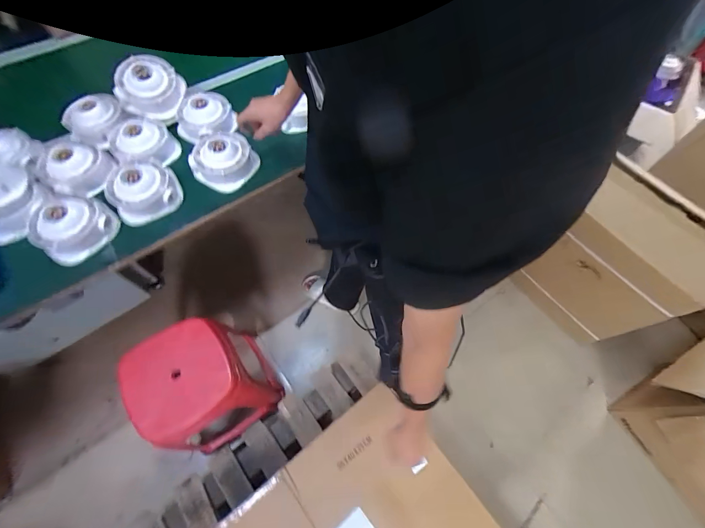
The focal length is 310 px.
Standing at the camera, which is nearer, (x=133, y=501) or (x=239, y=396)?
(x=239, y=396)

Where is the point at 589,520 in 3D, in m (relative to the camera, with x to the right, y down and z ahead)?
(0.813, 0.878, 1.069)

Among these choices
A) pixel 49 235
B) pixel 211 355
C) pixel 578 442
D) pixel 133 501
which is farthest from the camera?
pixel 578 442

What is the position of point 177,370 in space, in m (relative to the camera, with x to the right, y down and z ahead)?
(-0.460, 0.280, 0.823)

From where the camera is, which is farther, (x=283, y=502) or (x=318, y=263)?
(x=318, y=263)

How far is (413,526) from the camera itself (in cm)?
89.6

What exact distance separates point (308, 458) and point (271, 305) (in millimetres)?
661

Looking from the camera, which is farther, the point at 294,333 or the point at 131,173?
the point at 294,333

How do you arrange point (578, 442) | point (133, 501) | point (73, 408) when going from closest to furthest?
1. point (133, 501)
2. point (73, 408)
3. point (578, 442)

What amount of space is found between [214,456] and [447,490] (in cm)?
75.9

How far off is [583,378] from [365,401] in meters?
0.923

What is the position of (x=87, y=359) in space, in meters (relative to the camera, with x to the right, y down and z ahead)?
(-0.955, 0.345, 1.126)

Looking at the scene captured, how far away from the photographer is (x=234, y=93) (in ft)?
2.631

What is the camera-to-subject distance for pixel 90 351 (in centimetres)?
115.6

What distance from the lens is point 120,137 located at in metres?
0.715

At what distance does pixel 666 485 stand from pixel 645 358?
0.453 m

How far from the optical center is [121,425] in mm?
1092

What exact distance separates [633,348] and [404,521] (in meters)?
1.185

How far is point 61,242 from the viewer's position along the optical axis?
620mm

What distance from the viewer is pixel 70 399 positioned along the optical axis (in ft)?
3.582

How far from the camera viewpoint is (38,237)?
608 mm

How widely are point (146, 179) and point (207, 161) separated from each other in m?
0.130

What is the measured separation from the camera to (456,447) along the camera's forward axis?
1098 mm
